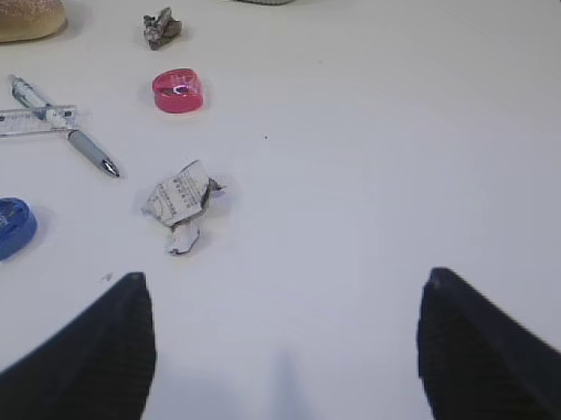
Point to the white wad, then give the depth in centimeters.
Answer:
(182, 203), 38.0 centimeters

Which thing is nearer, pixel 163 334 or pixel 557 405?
pixel 557 405

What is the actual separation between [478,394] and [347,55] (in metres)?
0.446

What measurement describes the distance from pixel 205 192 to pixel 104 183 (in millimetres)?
86

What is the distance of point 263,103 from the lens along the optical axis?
46.1cm

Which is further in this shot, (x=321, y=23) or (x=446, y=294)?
(x=321, y=23)

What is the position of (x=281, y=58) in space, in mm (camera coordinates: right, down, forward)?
(0, -140, 494)

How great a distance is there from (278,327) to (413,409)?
9.2cm

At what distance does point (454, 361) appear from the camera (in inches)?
3.98

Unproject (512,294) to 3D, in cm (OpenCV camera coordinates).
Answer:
(15.5, 5.6, 36.7)

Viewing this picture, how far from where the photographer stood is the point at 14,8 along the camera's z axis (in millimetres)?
459

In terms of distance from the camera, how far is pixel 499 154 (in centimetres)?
43.6

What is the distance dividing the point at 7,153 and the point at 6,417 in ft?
1.303

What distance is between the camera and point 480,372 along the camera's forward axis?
90mm

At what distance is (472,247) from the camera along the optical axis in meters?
0.386

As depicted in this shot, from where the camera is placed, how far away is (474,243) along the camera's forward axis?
389mm

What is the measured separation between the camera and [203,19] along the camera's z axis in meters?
0.523

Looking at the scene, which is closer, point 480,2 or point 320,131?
point 320,131
